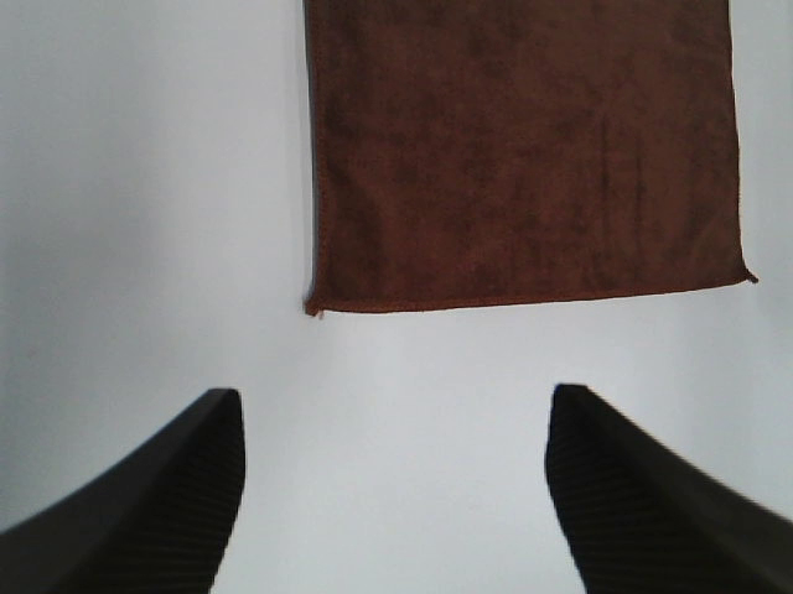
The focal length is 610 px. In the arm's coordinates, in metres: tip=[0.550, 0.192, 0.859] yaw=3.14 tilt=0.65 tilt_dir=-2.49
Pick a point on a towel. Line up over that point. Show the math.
Towel: pixel (521, 149)
Spot straight below the gripper: (209, 355)
Gap right in the image ≈ 0.162 m
Gap up in the image ≈ 0.098 m
Image right, in the arm's axes = (cos(yaw), sin(yaw)) = (cos(3.14), sin(3.14)) = (-1.000, 0.002)
Image up, in the arm's axes = (-sin(yaw), cos(yaw)) = (-0.002, -1.000)
Move = gap right × image right + gap up × image up = 0.162 × (-1.000, 0.002) + 0.098 × (-0.002, -1.000) = (-0.162, -0.098) m
New position = tip + move = (0.550, 0.192) + (-0.162, -0.098) = (0.388, 0.094) m
Length of the move = √((-0.162)² + (-0.098)²) = 0.189 m
Already lined up (within 0.02 m)? 0.189 ≥ 0.02, so no
